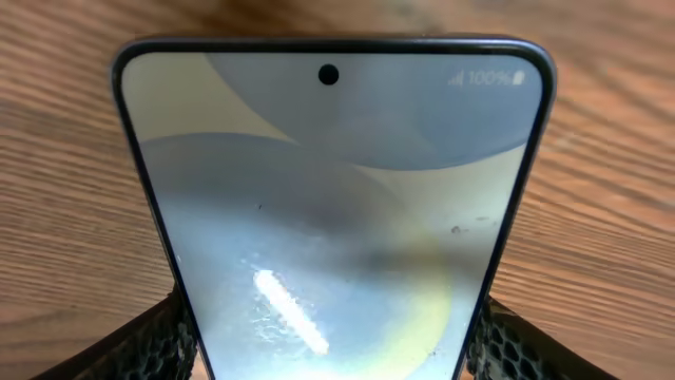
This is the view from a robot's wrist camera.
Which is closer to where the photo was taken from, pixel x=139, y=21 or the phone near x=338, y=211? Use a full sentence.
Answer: Of pixel x=139, y=21 and the phone near x=338, y=211, the lower depth value goes to the phone near x=338, y=211.
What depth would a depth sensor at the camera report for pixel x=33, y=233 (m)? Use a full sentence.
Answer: From the viewpoint of this photo, pixel x=33, y=233 is 0.131 m away.
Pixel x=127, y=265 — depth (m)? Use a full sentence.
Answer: Measured from the camera, pixel x=127, y=265 is 0.141 m away.
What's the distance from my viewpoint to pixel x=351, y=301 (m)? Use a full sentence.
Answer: Pixel x=351, y=301 sits 0.086 m from the camera.
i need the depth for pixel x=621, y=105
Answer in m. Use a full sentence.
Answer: The photo places pixel x=621, y=105 at a depth of 0.124 m.
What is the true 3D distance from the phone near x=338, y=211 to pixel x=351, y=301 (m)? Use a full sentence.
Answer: Between the phone near x=338, y=211 and pixel x=351, y=301, the distance is 0.028 m.
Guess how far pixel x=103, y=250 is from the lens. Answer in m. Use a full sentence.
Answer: From the lens, pixel x=103, y=250 is about 0.137 m away.
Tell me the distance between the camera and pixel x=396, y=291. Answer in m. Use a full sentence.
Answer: The distance between the camera and pixel x=396, y=291 comes out to 0.085 m.
